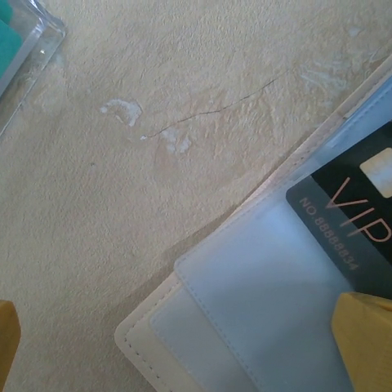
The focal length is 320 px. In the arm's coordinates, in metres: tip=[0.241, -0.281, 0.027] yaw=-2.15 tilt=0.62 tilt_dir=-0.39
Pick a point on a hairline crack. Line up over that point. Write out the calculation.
Hairline crack: at (227, 106)
Where the gripper would land: (176, 304)
Gap right in the image ≈ 0.018 m
Gap up in the image ≈ 0.066 m
Image right, in the arm's axes = (cos(yaw), sin(yaw)) = (cos(-2.15), sin(-2.15)) = (-0.547, -0.837)
Image up, in the arm's axes = (-sin(yaw), cos(yaw)) = (0.837, -0.547)
Move = gap right × image right + gap up × image up = 0.018 × (-0.547, -0.837) + 0.066 × (0.837, -0.547) = (0.045, -0.051) m
New position = tip + move = (0.241, -0.281) + (0.045, -0.051) = (0.286, -0.332) m
Distance to move = √(0.045² + (-0.051)²) = 0.068 m
Lined up to begin with (within 0.02 m)? 0.068 ≥ 0.02, so no
